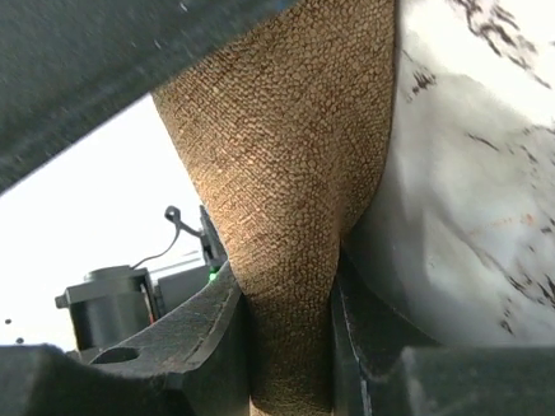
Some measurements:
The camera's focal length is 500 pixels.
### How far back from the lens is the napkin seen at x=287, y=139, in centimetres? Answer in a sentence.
Along the camera's viewing axis, the napkin seen at x=287, y=139 is 8.8 cm out.

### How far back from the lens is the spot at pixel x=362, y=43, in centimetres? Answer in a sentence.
Along the camera's viewing axis, the spot at pixel x=362, y=43 is 8.6 cm out.

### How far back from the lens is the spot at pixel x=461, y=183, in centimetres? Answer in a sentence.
Along the camera's viewing axis, the spot at pixel x=461, y=183 is 8.3 cm out.

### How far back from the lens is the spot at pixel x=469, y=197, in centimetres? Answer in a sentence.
Along the camera's viewing axis, the spot at pixel x=469, y=197 is 8.2 cm out.

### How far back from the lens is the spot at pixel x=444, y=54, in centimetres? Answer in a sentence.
Along the camera's viewing axis, the spot at pixel x=444, y=54 is 7.8 cm out.

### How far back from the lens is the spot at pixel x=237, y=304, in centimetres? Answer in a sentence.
Along the camera's viewing axis, the spot at pixel x=237, y=304 is 10.2 cm out.

